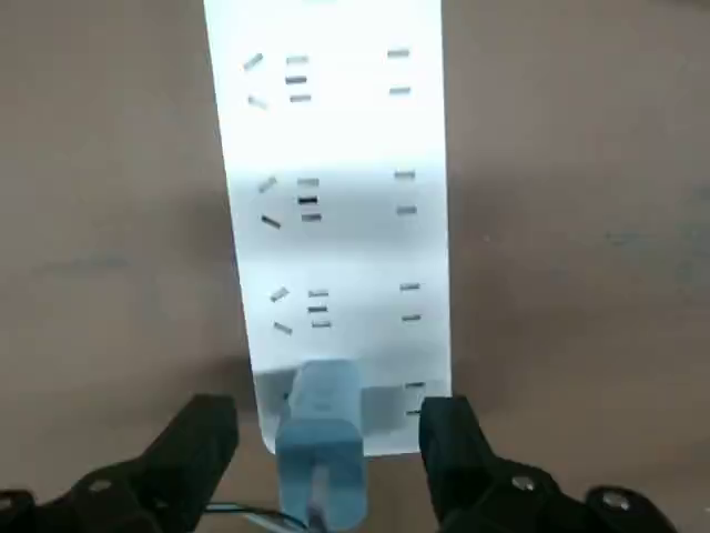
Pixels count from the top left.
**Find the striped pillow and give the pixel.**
Not found.

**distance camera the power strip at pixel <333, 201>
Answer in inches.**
6.2

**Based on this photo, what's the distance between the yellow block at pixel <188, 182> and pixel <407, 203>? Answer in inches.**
Can't see any yellow block.

